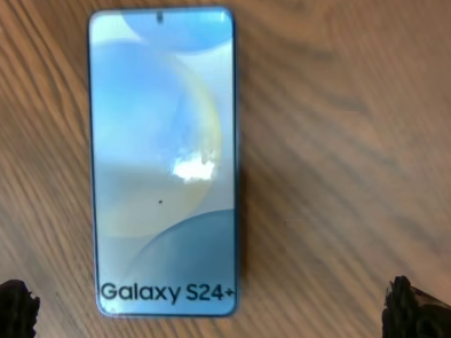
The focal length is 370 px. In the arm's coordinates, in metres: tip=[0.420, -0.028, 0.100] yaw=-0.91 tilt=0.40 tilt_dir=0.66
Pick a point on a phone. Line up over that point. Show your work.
Phone: pixel (160, 49)
Where the gripper would land: (211, 227)
Error right in the picture ≈ -0.027 m
Error up in the picture ≈ 0.088 m
Picture right, in the arm's axes = (cos(yaw), sin(yaw)) = (cos(-0.91), sin(-0.91)) = (0.614, -0.790)
Picture up, in the arm's axes = (-sin(yaw), cos(yaw)) = (0.790, 0.614)
Move = error right × picture right + error up × picture up = -0.027 × (0.614, -0.790) + 0.088 × (0.790, 0.614) = (0.053, 0.075) m
New position = tip + move = (0.420, -0.028) + (0.053, 0.075) = (0.473, 0.047) m
Distance to move = √(0.053² + 0.075²) = 0.092 m
Lined up to begin with (within 0.02 m)? 0.092 ≥ 0.02, so no
